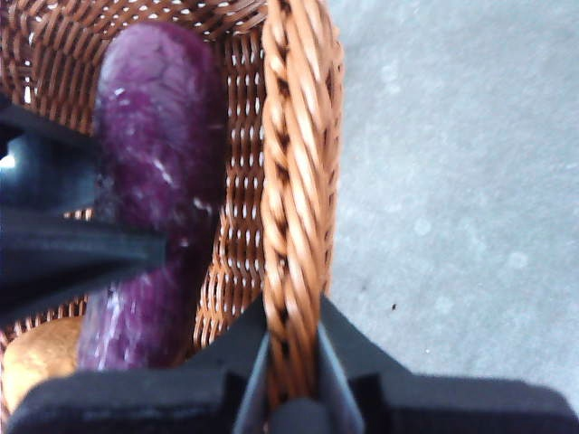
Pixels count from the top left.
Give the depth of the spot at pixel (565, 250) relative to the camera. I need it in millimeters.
255

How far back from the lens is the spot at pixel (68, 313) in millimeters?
240

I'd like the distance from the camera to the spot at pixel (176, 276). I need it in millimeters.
148

